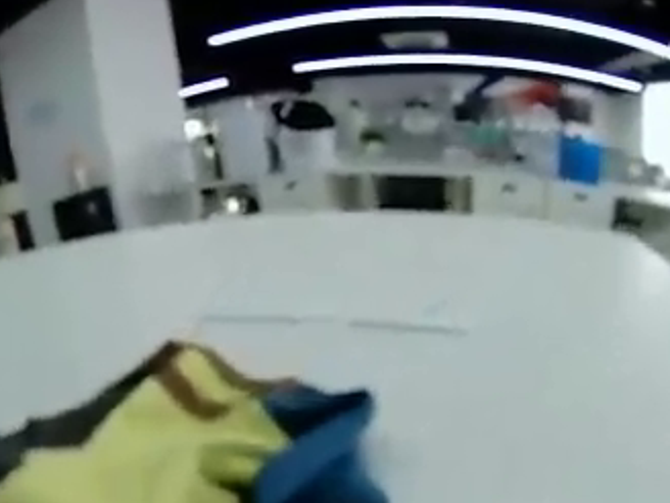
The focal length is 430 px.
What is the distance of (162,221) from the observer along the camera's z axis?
2898mm

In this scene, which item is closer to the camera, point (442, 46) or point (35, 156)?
point (35, 156)

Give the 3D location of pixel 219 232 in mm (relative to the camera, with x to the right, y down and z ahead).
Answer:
(-260, -50, 965)

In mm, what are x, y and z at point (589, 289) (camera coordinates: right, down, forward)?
(344, 23, 509)

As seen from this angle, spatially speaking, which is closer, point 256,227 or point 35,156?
point 256,227

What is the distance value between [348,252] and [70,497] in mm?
576

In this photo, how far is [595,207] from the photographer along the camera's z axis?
2.027 meters

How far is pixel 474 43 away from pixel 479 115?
1242 mm

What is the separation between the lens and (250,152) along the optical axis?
245.0 cm

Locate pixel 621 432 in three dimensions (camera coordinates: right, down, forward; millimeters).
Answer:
(214, 106, 241)

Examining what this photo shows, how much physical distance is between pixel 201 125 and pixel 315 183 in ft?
12.693

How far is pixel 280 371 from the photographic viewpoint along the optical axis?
34.5cm

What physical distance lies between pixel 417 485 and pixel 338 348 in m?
0.177

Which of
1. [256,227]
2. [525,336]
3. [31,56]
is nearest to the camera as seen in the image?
[525,336]

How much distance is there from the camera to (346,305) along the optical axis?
1.555ft

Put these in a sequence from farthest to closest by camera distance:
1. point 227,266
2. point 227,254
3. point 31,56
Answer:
1. point 31,56
2. point 227,254
3. point 227,266

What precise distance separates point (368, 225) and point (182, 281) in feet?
1.336

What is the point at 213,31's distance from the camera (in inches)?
184.94

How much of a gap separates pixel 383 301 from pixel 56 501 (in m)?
0.393

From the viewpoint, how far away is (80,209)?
7.709 ft

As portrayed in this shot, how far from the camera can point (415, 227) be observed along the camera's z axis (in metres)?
0.848

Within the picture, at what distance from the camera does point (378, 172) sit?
8.228ft

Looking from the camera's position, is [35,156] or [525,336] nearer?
[525,336]
